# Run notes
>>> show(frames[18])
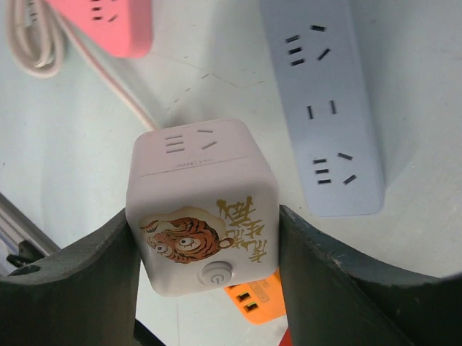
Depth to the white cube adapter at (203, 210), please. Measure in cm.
The photo places the white cube adapter at (203, 210) at a depth of 11.3 cm.
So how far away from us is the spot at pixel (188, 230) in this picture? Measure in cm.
Measured from the camera, the spot at pixel (188, 230) is 11.6 cm away.
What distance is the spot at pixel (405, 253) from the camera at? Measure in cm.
The spot at pixel (405, 253) lies at roughly 20.4 cm from the camera.
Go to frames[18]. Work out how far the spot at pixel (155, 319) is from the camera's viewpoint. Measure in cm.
The distance between the camera and the spot at pixel (155, 319) comes out to 36.0 cm.
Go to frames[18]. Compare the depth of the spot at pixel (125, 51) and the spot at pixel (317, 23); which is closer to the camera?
From the camera's viewpoint, the closer of the spot at pixel (125, 51) and the spot at pixel (317, 23) is the spot at pixel (317, 23).
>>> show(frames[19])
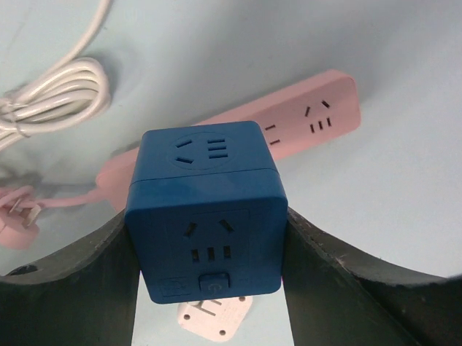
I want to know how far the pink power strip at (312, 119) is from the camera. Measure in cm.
The estimated depth of the pink power strip at (312, 119) from the camera is 23.1 cm.
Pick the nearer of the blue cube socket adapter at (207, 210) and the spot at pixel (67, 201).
Looking at the blue cube socket adapter at (207, 210) and the spot at pixel (67, 201), the camera sits closer to the blue cube socket adapter at (207, 210).
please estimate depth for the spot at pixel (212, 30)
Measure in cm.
In this image, the depth of the spot at pixel (212, 30) is roughly 24.5 cm.
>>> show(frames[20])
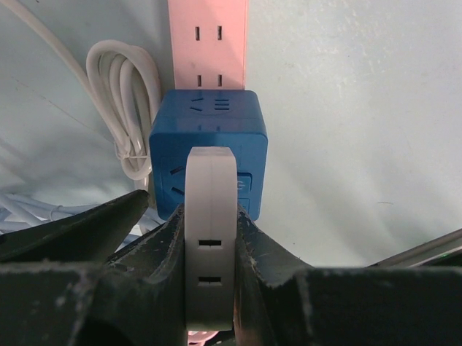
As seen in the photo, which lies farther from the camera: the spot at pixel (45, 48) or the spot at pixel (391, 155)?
Checking the spot at pixel (45, 48) against the spot at pixel (391, 155), the farther from the camera turns out to be the spot at pixel (391, 155).
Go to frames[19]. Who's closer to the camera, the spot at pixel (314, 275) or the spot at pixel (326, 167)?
Between the spot at pixel (314, 275) and the spot at pixel (326, 167), the lens is nearest to the spot at pixel (314, 275).
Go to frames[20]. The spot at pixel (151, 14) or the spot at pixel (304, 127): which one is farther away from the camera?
Comparing the spot at pixel (151, 14) with the spot at pixel (304, 127), the object at greater depth is the spot at pixel (304, 127).
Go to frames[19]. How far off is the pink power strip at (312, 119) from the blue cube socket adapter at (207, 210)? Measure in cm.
Measured point to point, the blue cube socket adapter at (207, 210) and the pink power strip at (312, 119) are 14.8 cm apart.
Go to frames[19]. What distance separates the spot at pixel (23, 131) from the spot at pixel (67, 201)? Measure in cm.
The distance from the spot at pixel (23, 131) to the spot at pixel (67, 201) is 7.3 cm.
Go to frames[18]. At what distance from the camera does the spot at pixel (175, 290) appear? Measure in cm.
Relative to the camera, the spot at pixel (175, 290) sits at a depth of 12.8 cm.
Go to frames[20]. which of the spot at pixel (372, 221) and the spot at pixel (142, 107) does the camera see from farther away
Of the spot at pixel (372, 221) and the spot at pixel (142, 107), the one with the larger depth is the spot at pixel (372, 221).
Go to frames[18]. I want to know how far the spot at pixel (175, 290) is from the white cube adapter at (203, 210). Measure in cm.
Going straight from the spot at pixel (175, 290) to the white cube adapter at (203, 210) covers 4.1 cm.
